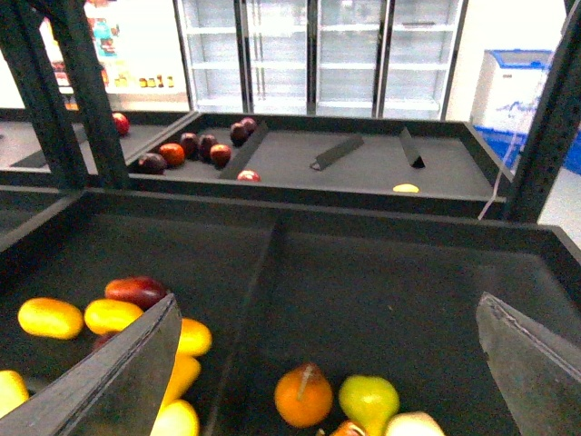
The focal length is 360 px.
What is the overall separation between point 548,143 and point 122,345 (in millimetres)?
872

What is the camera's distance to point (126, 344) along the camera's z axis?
0.251 feet

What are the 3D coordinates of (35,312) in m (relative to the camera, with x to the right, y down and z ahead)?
(-0.434, 0.154, 0.609)

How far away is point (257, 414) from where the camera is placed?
50.9cm

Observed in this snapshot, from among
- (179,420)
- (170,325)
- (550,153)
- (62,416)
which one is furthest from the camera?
(550,153)

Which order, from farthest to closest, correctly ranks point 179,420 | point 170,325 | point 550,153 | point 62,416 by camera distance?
1. point 550,153
2. point 179,420
3. point 170,325
4. point 62,416

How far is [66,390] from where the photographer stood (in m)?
0.07

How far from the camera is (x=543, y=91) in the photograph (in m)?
0.69

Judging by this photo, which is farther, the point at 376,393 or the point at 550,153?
the point at 550,153

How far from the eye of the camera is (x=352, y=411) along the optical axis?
0.47 m

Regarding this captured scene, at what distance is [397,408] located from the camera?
478mm

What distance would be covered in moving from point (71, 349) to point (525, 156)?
0.95 meters

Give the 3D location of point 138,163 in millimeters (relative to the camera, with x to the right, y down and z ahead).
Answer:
(-489, -188, 1155)

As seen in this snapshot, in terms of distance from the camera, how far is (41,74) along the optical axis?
82.8cm

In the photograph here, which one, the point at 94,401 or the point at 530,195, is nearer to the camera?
the point at 94,401

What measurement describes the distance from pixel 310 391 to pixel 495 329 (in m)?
0.43

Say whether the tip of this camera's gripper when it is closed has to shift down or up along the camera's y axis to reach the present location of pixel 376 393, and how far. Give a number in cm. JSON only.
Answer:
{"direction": "down", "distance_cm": 20.3}

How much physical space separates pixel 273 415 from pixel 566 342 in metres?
0.50

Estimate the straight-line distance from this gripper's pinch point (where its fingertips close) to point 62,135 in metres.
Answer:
1.03

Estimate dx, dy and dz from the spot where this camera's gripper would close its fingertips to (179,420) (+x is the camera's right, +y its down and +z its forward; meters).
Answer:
(-0.142, 0.215, 0.331)

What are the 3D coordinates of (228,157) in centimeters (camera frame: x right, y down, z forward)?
(-22.1, -22.8, 127.2)

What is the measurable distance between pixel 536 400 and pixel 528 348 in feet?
0.04

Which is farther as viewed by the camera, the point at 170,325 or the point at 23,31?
the point at 23,31

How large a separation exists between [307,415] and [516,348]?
0.43 meters

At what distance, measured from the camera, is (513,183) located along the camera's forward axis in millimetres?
813

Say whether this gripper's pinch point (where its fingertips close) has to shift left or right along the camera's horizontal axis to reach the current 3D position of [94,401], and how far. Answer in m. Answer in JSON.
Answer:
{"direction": "left", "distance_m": 0.043}

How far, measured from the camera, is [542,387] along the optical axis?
7.6 centimetres
